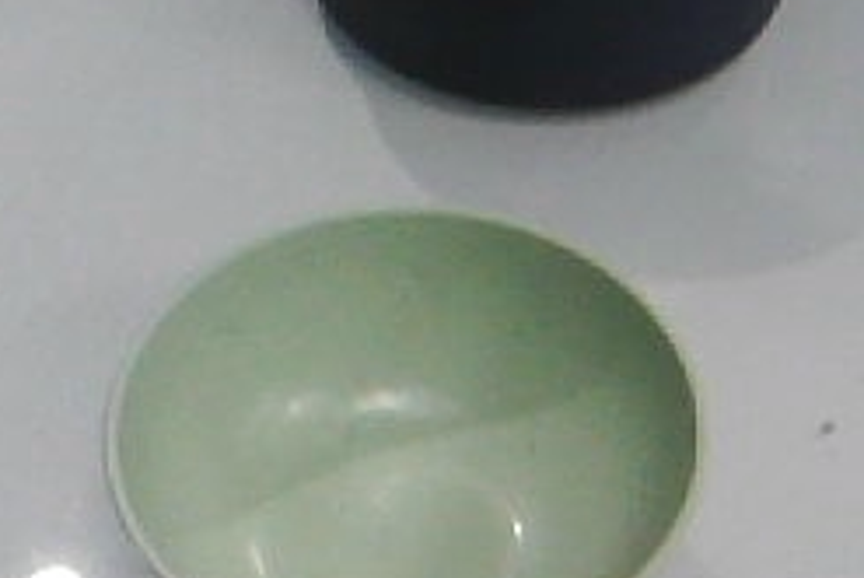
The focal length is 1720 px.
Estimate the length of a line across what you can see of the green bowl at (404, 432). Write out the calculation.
Actual span ≈ 13.5 cm
Edges: (110, 446), (697, 446)
Span in the image = 697 − 110 = 587 px
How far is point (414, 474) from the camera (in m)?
0.45
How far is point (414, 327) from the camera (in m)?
0.45
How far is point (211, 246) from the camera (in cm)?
49.8
